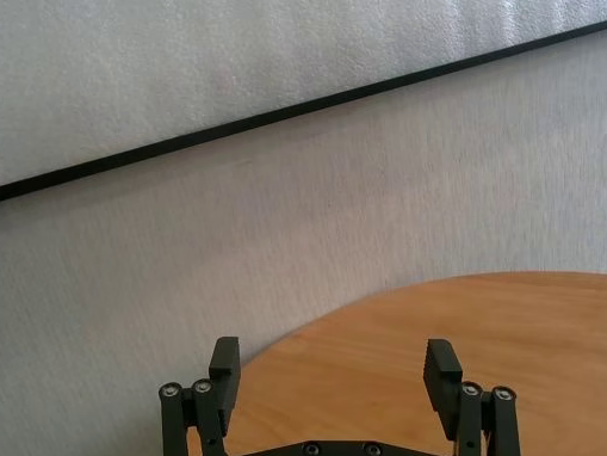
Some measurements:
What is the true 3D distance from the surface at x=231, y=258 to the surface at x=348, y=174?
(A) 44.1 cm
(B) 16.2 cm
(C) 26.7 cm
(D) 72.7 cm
B
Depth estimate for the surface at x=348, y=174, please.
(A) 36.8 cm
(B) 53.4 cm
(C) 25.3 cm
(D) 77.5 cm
B
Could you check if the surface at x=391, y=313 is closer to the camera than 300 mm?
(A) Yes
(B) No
B
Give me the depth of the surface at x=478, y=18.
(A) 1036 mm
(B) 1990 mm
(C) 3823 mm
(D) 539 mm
D
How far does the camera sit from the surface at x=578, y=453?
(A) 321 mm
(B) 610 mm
A
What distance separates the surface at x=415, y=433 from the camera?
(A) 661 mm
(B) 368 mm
B
